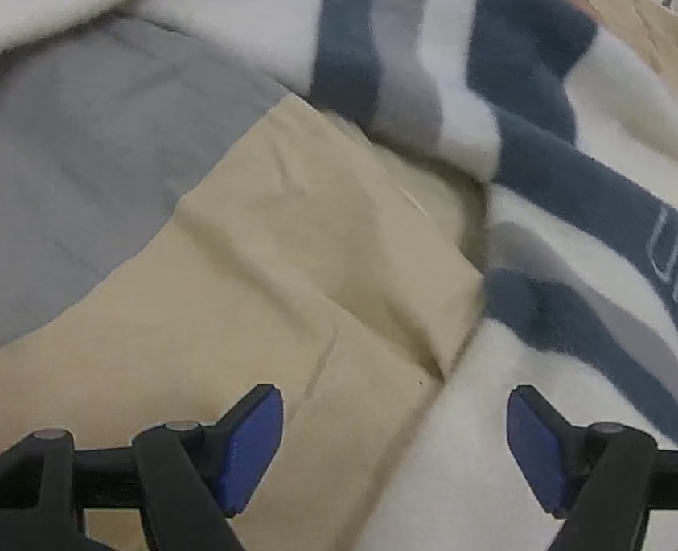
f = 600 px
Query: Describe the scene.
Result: A gripper with two dark fingers and blue pads is held over rumpled fabric. On the left is smooth cloth in tan and grey, and on the right and along the top is a soft white textile with dark blue and grey stripes.
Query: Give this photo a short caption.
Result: Gripper above tan, grey and striped fabrics
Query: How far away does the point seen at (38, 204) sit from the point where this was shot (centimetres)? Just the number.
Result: 21.4
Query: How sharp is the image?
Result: Somewhat soft and grainy
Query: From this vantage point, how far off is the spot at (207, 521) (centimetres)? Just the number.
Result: 7.4
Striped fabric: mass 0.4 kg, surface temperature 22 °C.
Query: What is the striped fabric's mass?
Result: The striped fabric's mass is 0.4 kg.
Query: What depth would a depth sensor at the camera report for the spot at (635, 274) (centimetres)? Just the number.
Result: 29.8
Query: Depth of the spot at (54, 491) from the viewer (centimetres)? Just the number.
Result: 7.8
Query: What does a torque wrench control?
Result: How tightly a fastener is turned
